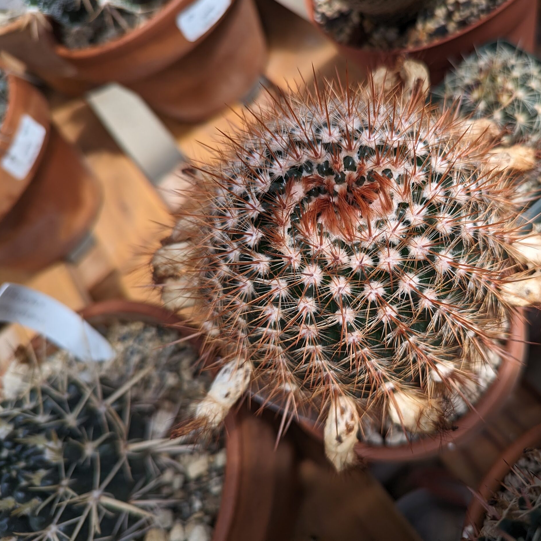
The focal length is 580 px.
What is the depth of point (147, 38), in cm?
25.2
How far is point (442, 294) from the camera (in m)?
0.16
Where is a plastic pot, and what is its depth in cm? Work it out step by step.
Pixel: (459, 425)
Opposite edges: (322, 443), (519, 376)
Size in the image = sqrt((519 - 322)^2 + (443 - 376)^2) = 208 px
Physical size ≈ 7.0 cm
Depth = focal length * physical size / size in the image = 580 * 7.0 / 208 = 19.5 cm
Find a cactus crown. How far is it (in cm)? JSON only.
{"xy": [351, 254], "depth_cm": 15.5}
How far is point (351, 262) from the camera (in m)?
0.15
